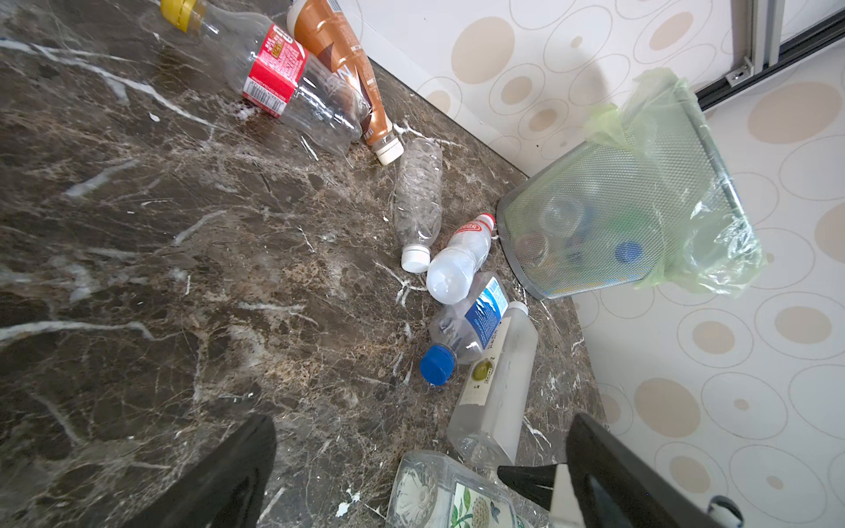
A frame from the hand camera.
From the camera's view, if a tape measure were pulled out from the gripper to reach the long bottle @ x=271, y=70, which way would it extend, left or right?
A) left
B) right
A
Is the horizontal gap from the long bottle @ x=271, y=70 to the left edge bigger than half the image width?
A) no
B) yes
A
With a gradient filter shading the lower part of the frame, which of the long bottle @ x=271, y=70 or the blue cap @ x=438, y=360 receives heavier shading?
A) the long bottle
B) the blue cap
B
